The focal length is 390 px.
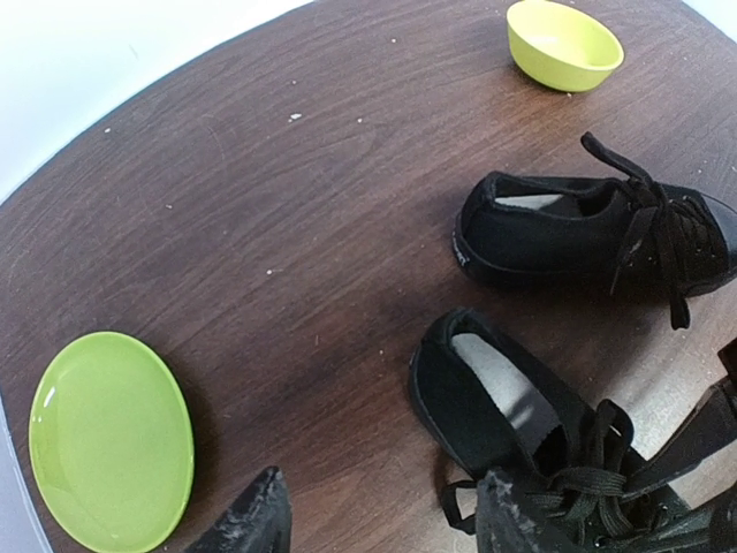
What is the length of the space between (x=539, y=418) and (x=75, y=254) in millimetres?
362

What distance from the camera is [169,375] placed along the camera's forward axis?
0.687 feet

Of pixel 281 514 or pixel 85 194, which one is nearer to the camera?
pixel 281 514

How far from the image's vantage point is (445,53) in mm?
325

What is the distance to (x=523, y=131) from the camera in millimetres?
287

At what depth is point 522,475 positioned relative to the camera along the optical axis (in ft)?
0.51

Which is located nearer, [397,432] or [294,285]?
[397,432]

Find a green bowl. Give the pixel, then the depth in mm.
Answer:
[564, 44], 307 mm

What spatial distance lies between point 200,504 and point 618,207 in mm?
304

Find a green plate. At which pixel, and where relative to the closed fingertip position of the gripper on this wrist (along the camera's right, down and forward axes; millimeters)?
(109, 438), offset (-183, 49, 113)

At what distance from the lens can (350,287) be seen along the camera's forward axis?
244mm

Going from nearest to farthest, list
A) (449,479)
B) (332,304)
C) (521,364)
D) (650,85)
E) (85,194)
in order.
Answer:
(521,364)
(449,479)
(332,304)
(85,194)
(650,85)

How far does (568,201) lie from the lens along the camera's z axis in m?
0.20

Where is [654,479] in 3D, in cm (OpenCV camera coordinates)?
(11.3, 7.8, 11.8)

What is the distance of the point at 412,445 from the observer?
209 millimetres

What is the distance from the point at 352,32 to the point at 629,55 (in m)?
0.32

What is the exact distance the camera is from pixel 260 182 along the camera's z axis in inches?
10.86

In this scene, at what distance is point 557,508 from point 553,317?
5.06 inches

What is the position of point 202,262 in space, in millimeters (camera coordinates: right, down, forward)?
(-124, -18, 254)
